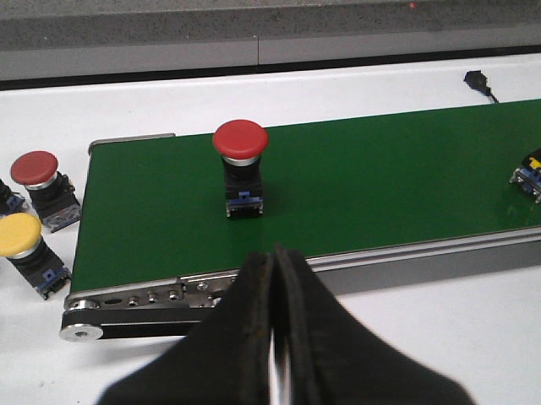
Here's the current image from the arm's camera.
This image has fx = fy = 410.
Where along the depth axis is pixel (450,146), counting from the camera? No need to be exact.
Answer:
Roughly 16 inches.
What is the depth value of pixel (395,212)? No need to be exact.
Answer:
Around 14 inches.
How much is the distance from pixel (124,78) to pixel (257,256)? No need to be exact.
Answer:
Just about 20 inches.
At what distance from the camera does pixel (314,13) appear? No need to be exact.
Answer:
Close to 20 inches.
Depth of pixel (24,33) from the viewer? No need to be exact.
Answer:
Its depth is about 19 inches.
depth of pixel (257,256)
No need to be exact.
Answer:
Looks like 4 inches.
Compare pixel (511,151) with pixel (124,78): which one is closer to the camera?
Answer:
Should be pixel (511,151).
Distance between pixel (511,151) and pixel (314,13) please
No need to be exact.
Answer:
roughly 11 inches
